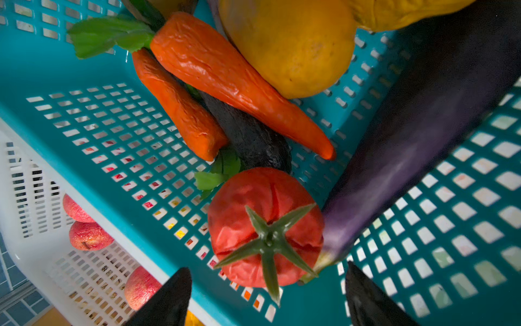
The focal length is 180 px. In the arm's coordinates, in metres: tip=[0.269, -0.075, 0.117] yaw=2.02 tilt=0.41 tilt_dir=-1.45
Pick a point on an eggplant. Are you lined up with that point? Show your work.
Eggplant: pixel (409, 147)
Where the gripper would land: (266, 266)
Error right in the picture ≈ 0.065 m
Error up in the picture ≈ 0.055 m
Picture right, in the arm's axes = (cos(yaw), sin(yaw)) = (cos(2.02), sin(2.02)) = (-0.434, 0.901)
Picture up, in the arm's axes = (-sin(yaw), cos(yaw)) = (-0.901, -0.434)
Move = error right · picture right + error up · picture up = 0.065 · (-0.434, 0.901) + 0.055 · (-0.901, -0.434) = (-0.078, 0.035) m
New position = tip + move = (0.269, -0.075) + (-0.078, 0.035) = (0.191, -0.040) m
Distance to move = √((-0.078)² + 0.035²) = 0.085 m
Lined up (within 0.02 m)? 0.085 ≥ 0.02, so no
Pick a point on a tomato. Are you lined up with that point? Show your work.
Tomato: pixel (265, 226)
Where the gripper would land: (266, 266)
Error right in the picture ≈ -0.004 m
Error up in the picture ≈ 0.019 m
Picture right, in the arm's axes = (cos(yaw), sin(yaw)) = (cos(2.02), sin(2.02)) = (-0.434, 0.901)
Picture up, in the arm's axes = (-sin(yaw), cos(yaw)) = (-0.901, -0.434)
Move = error right · picture right + error up · picture up = -0.004 · (-0.434, 0.901) + 0.019 · (-0.901, -0.434) = (-0.015, -0.012) m
New position = tip + move = (0.269, -0.075) + (-0.015, -0.012) = (0.254, -0.087) m
Distance to move = √((-0.015)² + (-0.012)²) = 0.019 m
Lined up (within 0.02 m)? 0.019 < 0.02, so yes
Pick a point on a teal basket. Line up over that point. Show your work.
Teal basket: pixel (84, 147)
Where the gripper would land: (266, 266)
Error right in the picture ≈ -0.156 m
Error up in the picture ≈ 0.047 m
Picture right, in the arm's axes = (cos(yaw), sin(yaw)) = (cos(2.02), sin(2.02)) = (-0.434, 0.901)
Picture up, in the arm's axes = (-sin(yaw), cos(yaw)) = (-0.901, -0.434)
Move = error right · picture right + error up · picture up = -0.156 · (-0.434, 0.901) + 0.047 · (-0.901, -0.434) = (0.025, -0.161) m
New position = tip + move = (0.269, -0.075) + (0.025, -0.161) = (0.294, -0.236) m
Distance to move = √(0.025² + (-0.161)²) = 0.163 m
Lined up to begin with (within 0.02 m)? 0.163 ≥ 0.02, so no
